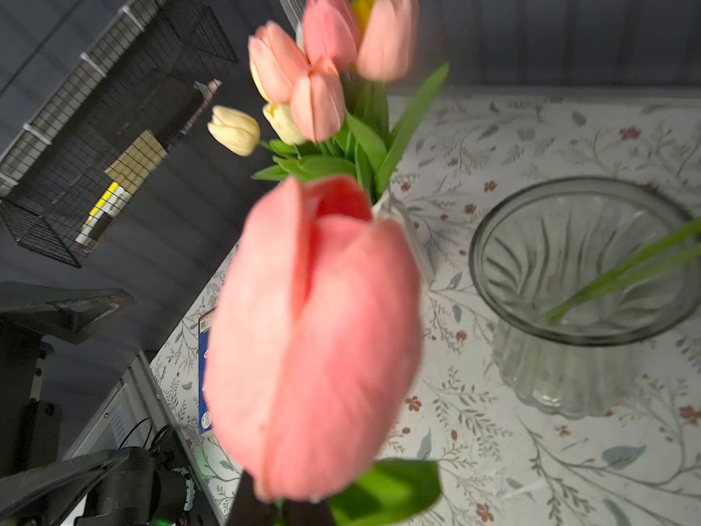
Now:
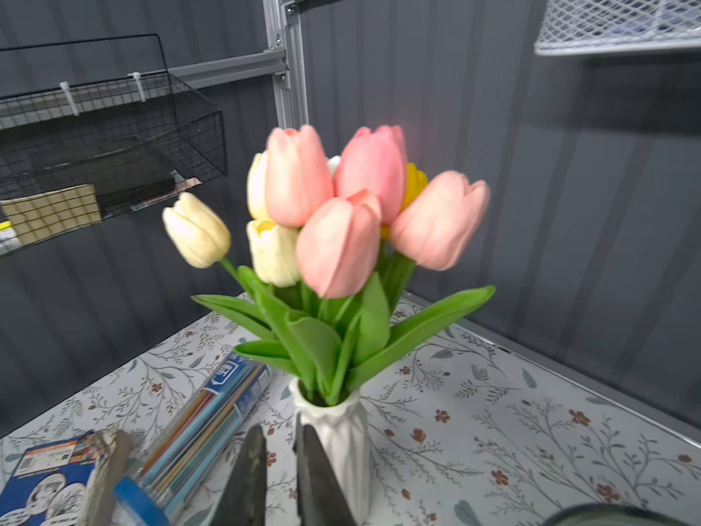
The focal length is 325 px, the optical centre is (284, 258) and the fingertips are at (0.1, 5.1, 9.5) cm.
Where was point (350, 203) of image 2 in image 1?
[308, 76]
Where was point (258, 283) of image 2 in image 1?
[285, 148]
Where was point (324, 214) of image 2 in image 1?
[297, 90]
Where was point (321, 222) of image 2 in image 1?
[296, 96]
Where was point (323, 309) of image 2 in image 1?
[333, 147]
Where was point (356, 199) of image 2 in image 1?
[318, 63]
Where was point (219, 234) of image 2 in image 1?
[249, 125]
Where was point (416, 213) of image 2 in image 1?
[369, 45]
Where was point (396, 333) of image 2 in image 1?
[396, 140]
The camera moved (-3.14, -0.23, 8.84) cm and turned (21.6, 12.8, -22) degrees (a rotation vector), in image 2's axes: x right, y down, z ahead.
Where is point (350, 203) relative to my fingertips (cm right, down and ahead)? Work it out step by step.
Match in image 1: (308, 76)
Lens distortion: small, but non-square pixels can throw off triangulation
Estimated depth ≈ 12.5 cm
Right of the camera = (x - centre x) × depth / focal length = (350 - 284) × 12.5 / 325 = 2.5 cm
Down from the camera = (y - centre y) × depth / focal length = (203 - 258) × 12.5 / 325 = -2.1 cm
From the fingertips = (right, down, depth) - fingertips = (2.5, -2.1, 12.5) - (0.1, 5.1, 9.5) = (2.4, -7.2, 3.0) cm
Would closing now pinch that exact spot? no
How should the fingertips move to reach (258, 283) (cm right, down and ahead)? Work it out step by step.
Match in image 1: (285, 148)
Lens distortion: small, but non-square pixels can throw off triangulation
Estimated depth ≈ 18.0 cm
Right of the camera = (x - centre x) × depth / focal length = (258 - 284) × 18.0 / 325 = -1.4 cm
Down from the camera = (y - centre y) × depth / focal length = (283 - 258) × 18.0 / 325 = 1.4 cm
From the fingertips = (right, down, depth) - fingertips = (-1.4, 1.4, 18.0) - (0.1, 5.1, 9.5) = (-1.5, -3.7, 8.5) cm
Would closing now pinch that exact spot? no
